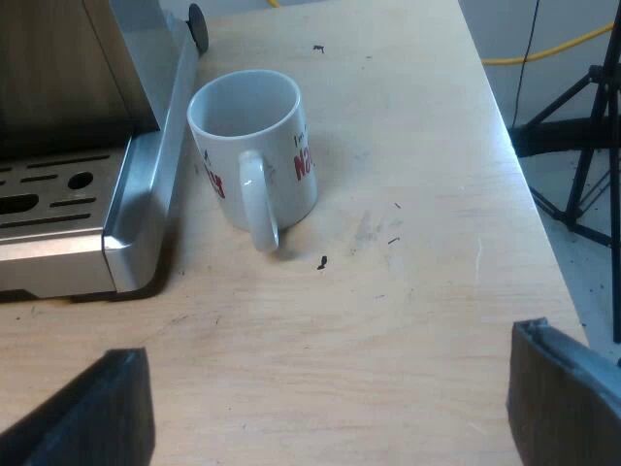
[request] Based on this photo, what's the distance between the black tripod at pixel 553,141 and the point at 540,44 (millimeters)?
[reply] ~328 millimetres.
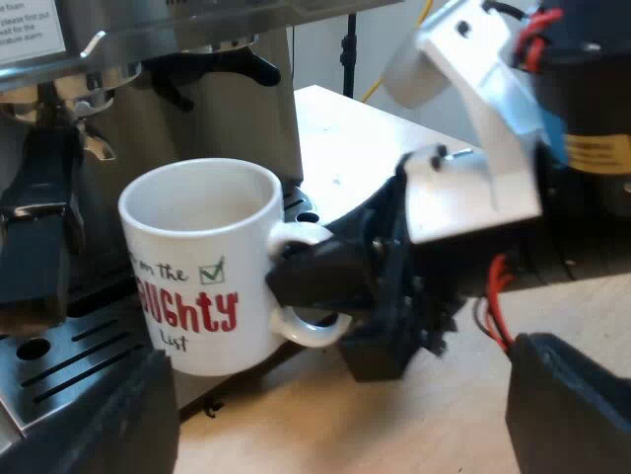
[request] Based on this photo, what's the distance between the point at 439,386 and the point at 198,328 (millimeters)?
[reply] ~188 millimetres.
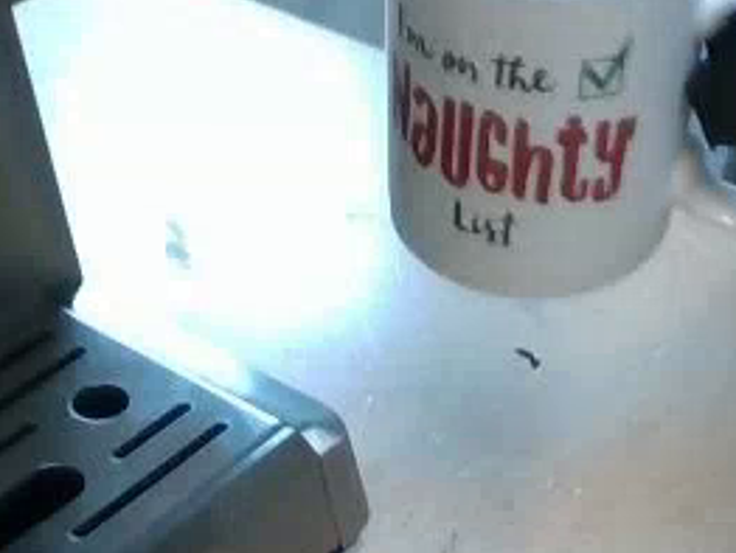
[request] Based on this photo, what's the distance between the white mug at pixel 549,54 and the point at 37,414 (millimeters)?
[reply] ~217 millimetres.
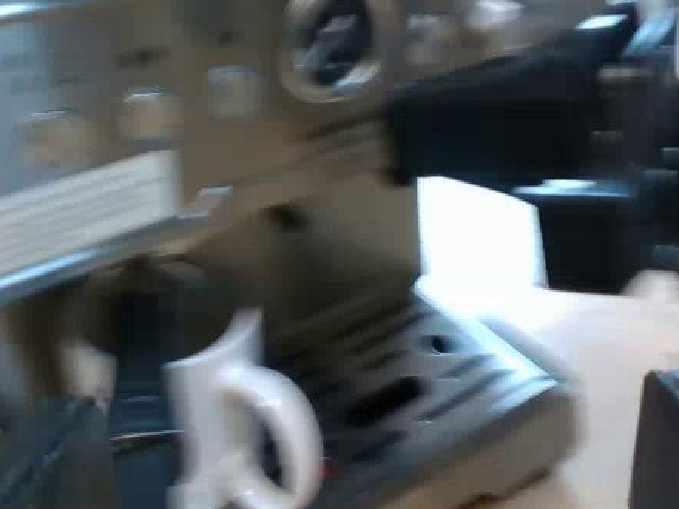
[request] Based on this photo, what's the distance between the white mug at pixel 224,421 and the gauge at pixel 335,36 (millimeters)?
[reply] ~175 millimetres.
